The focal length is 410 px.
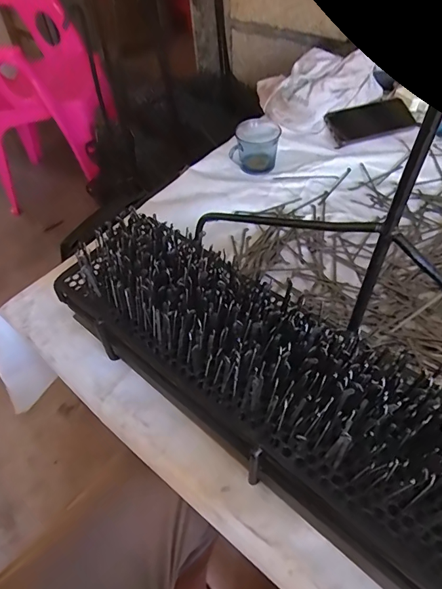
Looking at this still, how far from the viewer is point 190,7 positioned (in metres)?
1.469

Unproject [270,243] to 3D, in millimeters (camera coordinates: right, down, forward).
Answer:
(73, -76, 611)

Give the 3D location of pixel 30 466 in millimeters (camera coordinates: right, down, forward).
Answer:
(-468, 422, 1012)

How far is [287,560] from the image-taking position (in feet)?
1.145

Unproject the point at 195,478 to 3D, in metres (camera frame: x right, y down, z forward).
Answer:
(-0.025, 0.175, 0.392)

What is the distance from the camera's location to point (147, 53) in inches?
45.16

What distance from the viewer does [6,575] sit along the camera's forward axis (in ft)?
1.304

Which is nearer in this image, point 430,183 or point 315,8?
point 430,183

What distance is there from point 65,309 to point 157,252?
0.181 meters

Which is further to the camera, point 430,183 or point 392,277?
point 430,183

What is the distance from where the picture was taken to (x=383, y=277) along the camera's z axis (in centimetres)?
56.4

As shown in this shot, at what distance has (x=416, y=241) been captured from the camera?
1.982 ft

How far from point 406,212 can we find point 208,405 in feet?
1.514

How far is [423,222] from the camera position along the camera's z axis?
0.629 m

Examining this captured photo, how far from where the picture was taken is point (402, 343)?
47.7 centimetres

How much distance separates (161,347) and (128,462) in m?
0.165

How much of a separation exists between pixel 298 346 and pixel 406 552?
162 mm

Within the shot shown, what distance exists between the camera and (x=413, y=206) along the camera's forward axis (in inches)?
25.55

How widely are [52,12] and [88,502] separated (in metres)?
2.515

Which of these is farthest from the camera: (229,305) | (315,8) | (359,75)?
(315,8)

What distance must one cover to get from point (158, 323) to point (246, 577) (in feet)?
2.241

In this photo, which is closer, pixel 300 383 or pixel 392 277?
pixel 300 383

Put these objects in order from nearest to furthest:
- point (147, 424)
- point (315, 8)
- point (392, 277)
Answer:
point (147, 424) → point (392, 277) → point (315, 8)
